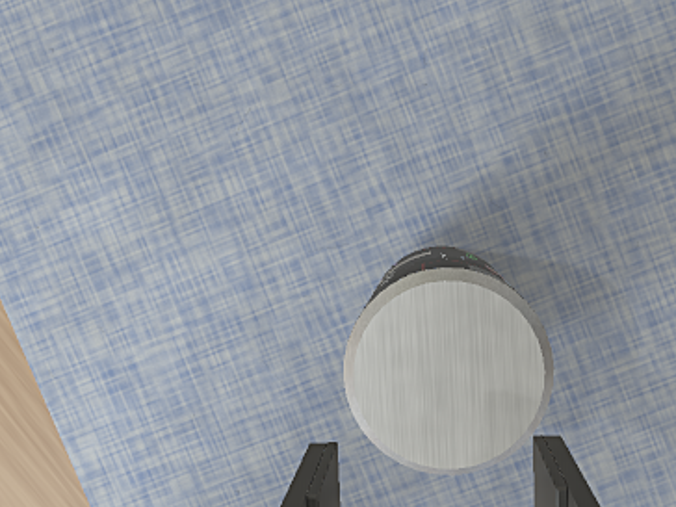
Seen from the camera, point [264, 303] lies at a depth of 33 centimetres.
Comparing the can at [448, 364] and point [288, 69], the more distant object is point [288, 69].
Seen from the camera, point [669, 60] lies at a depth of 29 centimetres.
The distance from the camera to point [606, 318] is 30 centimetres.
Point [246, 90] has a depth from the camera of 32 centimetres.
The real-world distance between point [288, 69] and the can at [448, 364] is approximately 18 centimetres.
